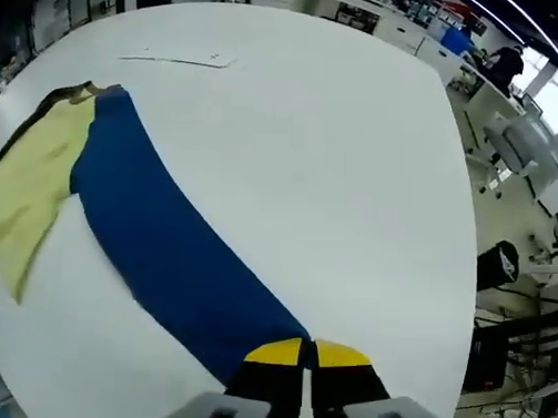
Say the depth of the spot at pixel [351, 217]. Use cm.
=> I'd say 20.7cm.
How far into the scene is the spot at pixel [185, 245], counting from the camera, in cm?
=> Around 17.3cm.
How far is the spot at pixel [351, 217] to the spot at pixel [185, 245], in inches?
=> I'd say 5.7in.
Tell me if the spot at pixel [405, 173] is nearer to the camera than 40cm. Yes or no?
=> Yes.
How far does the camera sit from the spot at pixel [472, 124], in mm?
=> Depth: 1981mm.
